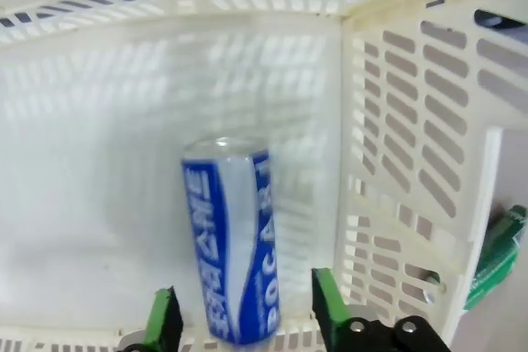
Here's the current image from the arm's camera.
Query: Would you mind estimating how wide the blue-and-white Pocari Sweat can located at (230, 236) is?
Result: 4.8 centimetres
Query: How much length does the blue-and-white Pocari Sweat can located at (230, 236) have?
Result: 14.1 centimetres
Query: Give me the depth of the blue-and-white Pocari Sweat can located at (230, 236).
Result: 18.8 centimetres
